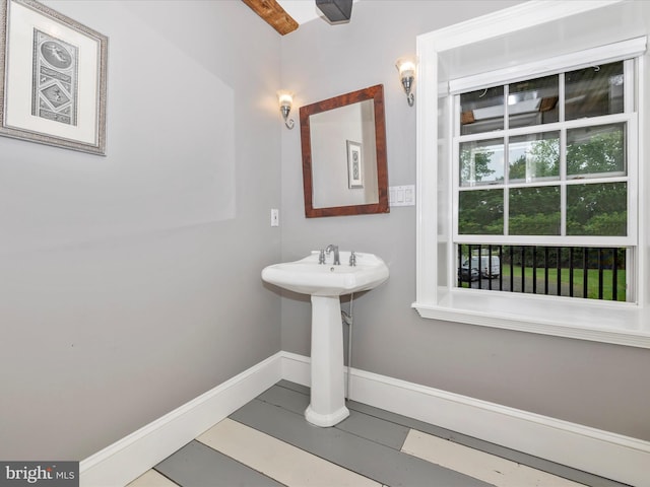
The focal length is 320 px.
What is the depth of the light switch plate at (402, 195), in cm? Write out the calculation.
Edges: (388, 195), (415, 195)
Physical span ≈ 15.4 cm
Apparent span = 415 − 388 = 27 px
Depth = focal length × physical span / apparent span = 320 × 15.4 / 27 = 182.5 cm
